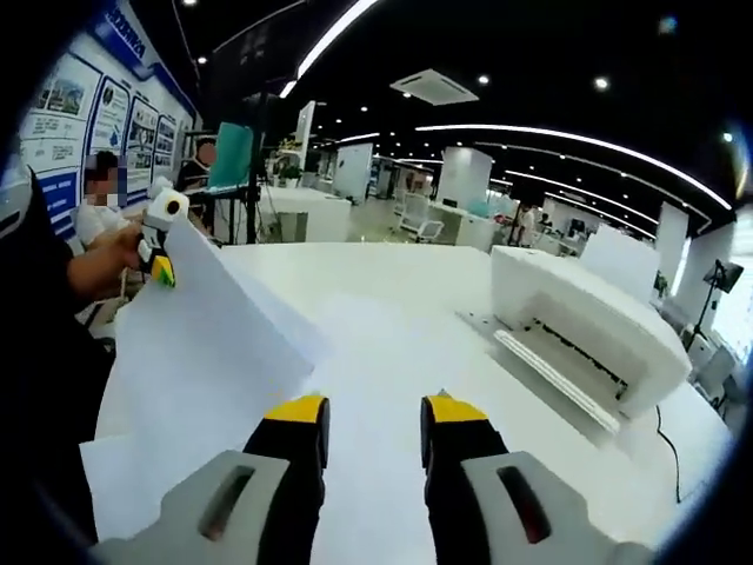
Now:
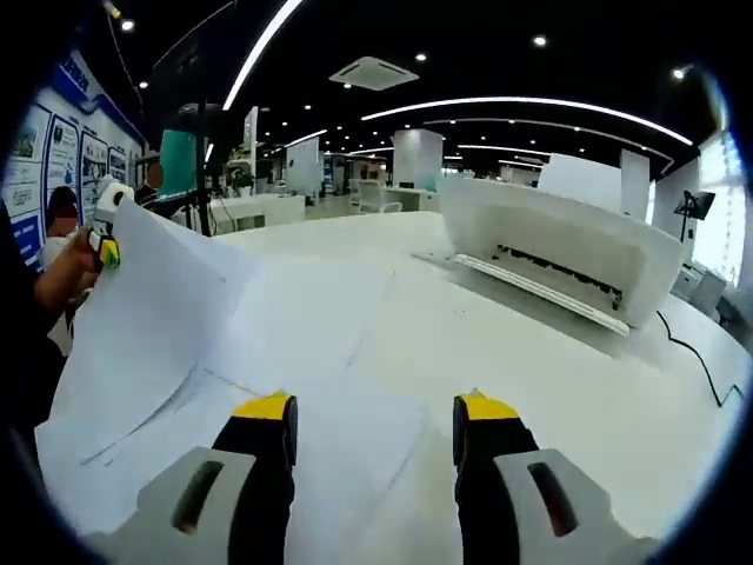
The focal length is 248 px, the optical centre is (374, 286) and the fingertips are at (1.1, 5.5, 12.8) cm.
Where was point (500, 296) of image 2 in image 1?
[524, 376]
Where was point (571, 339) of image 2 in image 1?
[569, 426]
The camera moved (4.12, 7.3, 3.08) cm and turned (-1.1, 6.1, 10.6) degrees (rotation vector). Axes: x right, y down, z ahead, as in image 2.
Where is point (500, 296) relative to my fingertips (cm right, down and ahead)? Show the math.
Same point in image 1: (524, 376)
Lens distortion: too large to triangulate
Depth by eye: about 29.9 cm
Right of the camera: about 16.7 cm
Down from the camera: about 1.3 cm
Offset = (right, down, depth) - fingertips = (16.7, 1.3, 29.9) - (1.1, 5.5, 12.8) = (15.6, -4.2, 17.1) cm
If I closed now, would that point be between the fingertips? no
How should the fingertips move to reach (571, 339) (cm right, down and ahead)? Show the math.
Same point in image 1: (569, 426)
Lens distortion: too large to triangulate
Depth by eye: about 20.3 cm
Right of the camera: about 21.4 cm
Down from the camera: about 5.8 cm
Offset = (right, down, depth) - fingertips = (21.4, 5.8, 20.3) - (1.1, 5.5, 12.8) = (20.3, 0.3, 7.5) cm
If I closed now, would that point be between the fingertips? no
